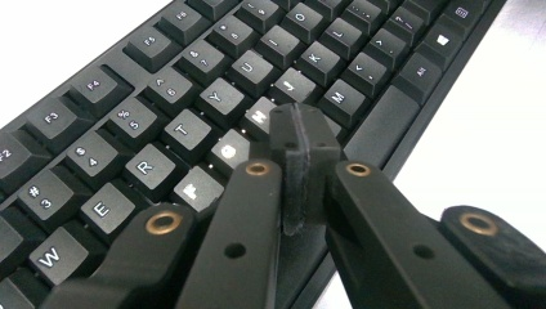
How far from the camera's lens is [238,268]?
49 mm

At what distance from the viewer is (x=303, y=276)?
9.2 centimetres

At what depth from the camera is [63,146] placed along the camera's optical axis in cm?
10.2

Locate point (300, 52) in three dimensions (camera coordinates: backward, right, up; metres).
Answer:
(-0.126, 0.012, 0.046)

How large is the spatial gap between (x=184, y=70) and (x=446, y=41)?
12.2 cm

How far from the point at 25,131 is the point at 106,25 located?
0.074 metres

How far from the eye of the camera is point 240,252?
0.179 feet

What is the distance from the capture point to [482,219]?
61 mm

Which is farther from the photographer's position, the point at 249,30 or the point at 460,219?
the point at 249,30

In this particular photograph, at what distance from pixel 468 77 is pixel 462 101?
16mm

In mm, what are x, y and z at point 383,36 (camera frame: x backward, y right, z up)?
(-129, 51, 55)

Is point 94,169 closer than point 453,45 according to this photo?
Yes

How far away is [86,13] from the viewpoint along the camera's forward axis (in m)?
0.148

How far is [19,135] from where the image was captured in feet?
0.330

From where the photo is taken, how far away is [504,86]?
14.8 centimetres

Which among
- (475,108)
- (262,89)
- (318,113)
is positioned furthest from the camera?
(475,108)

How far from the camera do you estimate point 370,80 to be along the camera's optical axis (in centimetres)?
12.0

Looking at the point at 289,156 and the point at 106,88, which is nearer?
the point at 289,156

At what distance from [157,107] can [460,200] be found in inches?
5.35

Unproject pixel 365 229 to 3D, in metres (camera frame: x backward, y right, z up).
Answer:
(-0.060, 0.020, -0.016)

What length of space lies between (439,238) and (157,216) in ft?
0.196

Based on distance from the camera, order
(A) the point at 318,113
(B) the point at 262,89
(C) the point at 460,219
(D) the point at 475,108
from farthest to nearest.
(D) the point at 475,108, (B) the point at 262,89, (A) the point at 318,113, (C) the point at 460,219

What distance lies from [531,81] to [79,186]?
220mm
